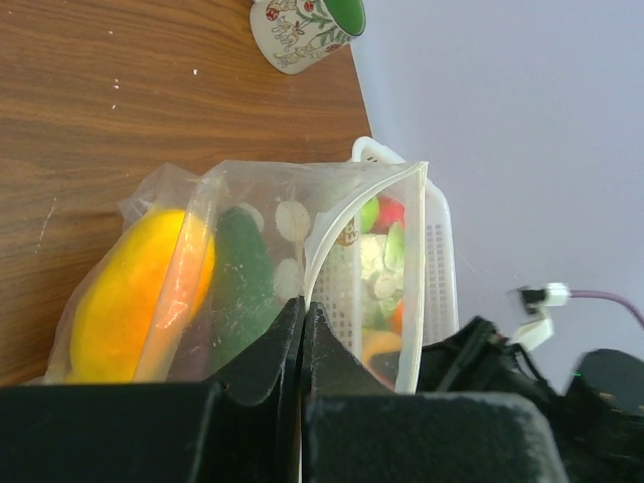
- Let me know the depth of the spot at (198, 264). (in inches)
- 7.5 inches.
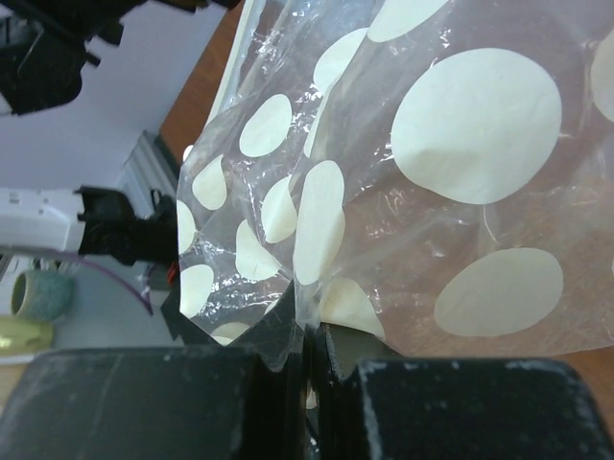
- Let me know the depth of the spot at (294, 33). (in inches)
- 6.9 inches.
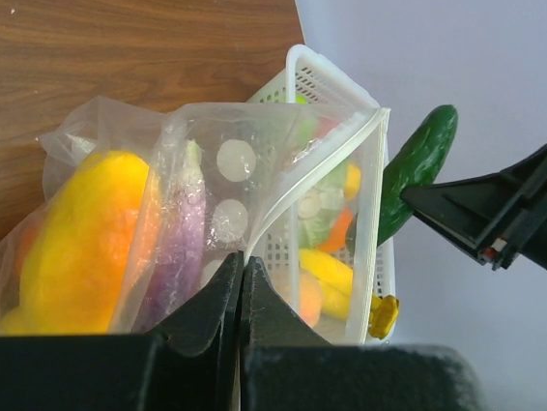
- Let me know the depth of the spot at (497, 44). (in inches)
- 20.8 inches.
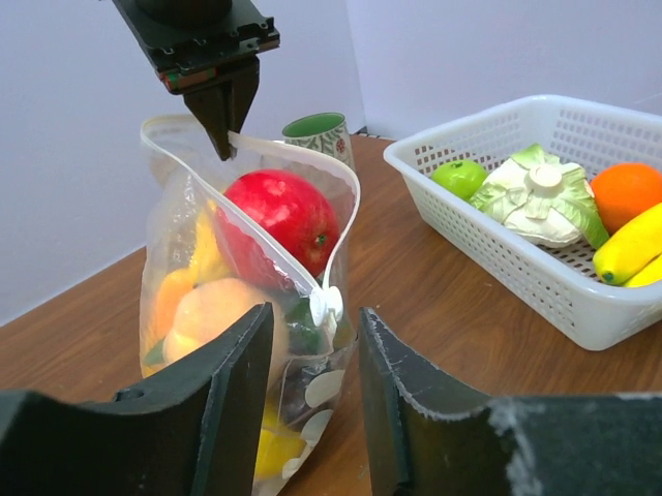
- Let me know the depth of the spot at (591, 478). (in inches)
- 1.2 inches.
